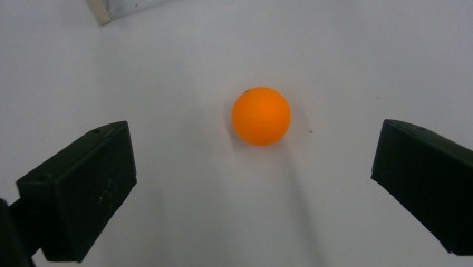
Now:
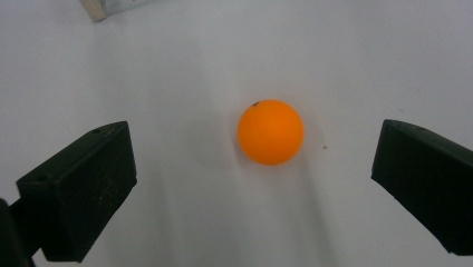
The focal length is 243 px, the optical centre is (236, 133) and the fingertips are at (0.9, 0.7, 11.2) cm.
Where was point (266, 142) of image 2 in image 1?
[257, 124]
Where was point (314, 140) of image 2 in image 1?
[300, 125]
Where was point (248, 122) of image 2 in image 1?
[241, 108]
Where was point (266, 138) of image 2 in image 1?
[257, 119]
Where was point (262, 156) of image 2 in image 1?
[254, 137]
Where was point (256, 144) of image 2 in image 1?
[248, 125]
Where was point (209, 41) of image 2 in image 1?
[204, 40]
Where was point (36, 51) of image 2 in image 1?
[43, 52]
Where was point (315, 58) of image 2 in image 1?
[299, 53]
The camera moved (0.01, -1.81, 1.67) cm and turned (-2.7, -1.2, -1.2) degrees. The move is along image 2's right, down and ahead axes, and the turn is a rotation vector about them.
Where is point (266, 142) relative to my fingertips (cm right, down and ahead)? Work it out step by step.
In image 1: (257, 124)
Lens distortion: small
With the camera's turn undone = (257, 124) rotated by (2.7, 1.2, 1.2) degrees = (263, 113)
Disparity in y = 113 - 142 = -29 px
Pixels from centre = 113 - 133 = -20 px
Depth = (focal length * move down - pixels from centre * move ahead) / disparity = (243 * (-1.81) - (-20) * 1.67) / (-29) = (-439.83 - (-33.4)) / (-29) = -406.43 / (-29) = 14.0 cm
Right of the camera = (x - centre x) * depth / focal length = (266 - 236) * 14.0 / 243 = 1.7 cm
Down from the camera = (y - centre y) * depth / focal length = (142 - 133) * 14.0 / 243 = 0.5 cm
Offset = (right, down, depth) - fingertips = (1.7, 0.5, 14.0) - (0.9, 0.7, 11.2) = (0.8, -0.2, 2.8) cm
Between the fingers? no
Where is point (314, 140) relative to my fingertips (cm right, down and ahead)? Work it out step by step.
In image 1: (300, 125)
Lens distortion: small
With the camera's turn undone = (300, 125) rotated by (2.7, 1.2, 1.2) degrees = (306, 115)
Disparity in y = 115 - 140 = -25 px
Pixels from centre = 115 - 133 = -18 px
Depth = (focal length * move down - pixels from centre * move ahead) / disparity = (243 * (-1.81) - (-18) * 1.67) / (-25) = (-439.83 - (-30.06)) / (-25) = -409.77 / (-25) = 16.4 cm
Right of the camera = (x - centre x) * depth / focal length = (314 - 236) * 16.4 / 243 = 5.3 cm
Down from the camera = (y - centre y) * depth / focal length = (140 - 133) * 16.4 / 243 = 0.5 cm
Offset = (right, down, depth) - fingertips = (5.3, 0.5, 16.4) - (0.9, 0.7, 11.2) = (4.4, -0.2, 5.2) cm
Between the fingers? no
